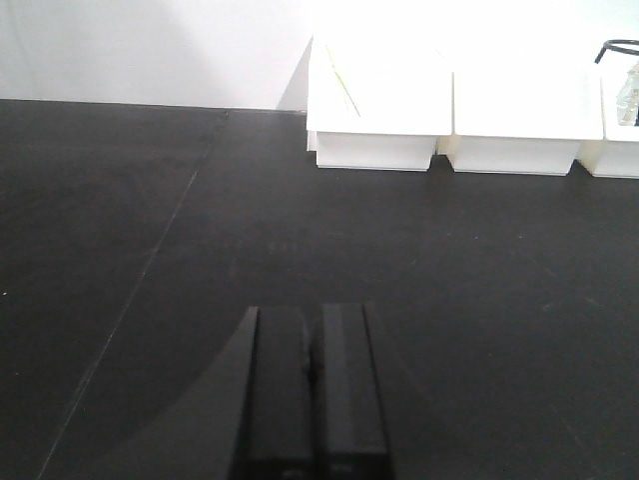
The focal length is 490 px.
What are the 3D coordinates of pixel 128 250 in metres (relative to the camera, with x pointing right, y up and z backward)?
(-0.153, -0.027, -0.417)

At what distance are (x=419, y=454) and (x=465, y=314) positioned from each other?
309 mm

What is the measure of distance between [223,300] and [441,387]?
163mm

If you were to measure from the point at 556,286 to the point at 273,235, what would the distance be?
235 millimetres

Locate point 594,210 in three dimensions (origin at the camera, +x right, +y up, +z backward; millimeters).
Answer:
(285, 8, -500)

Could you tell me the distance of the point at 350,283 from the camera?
0.385m

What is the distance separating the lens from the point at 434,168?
570mm

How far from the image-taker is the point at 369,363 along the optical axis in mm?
90

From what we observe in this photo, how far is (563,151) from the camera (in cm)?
53.9

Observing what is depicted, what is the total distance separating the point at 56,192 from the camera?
49.9 cm

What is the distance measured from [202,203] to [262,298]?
159mm

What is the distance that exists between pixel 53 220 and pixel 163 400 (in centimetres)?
24.5

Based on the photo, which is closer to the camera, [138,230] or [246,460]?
[246,460]

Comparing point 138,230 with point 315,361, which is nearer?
point 315,361

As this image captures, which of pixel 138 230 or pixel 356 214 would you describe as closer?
pixel 138 230

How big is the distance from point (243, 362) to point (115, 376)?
0.249 meters

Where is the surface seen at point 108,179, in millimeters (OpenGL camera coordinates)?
(-216, 42, -530)

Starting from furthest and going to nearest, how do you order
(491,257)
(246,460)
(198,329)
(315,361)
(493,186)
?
(493,186)
(491,257)
(198,329)
(315,361)
(246,460)

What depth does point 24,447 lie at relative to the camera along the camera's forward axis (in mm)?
261

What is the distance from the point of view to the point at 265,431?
0.077m

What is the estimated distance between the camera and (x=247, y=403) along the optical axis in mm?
80

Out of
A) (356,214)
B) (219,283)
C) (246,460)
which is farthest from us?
(356,214)

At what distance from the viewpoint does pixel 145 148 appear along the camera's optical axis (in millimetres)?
602
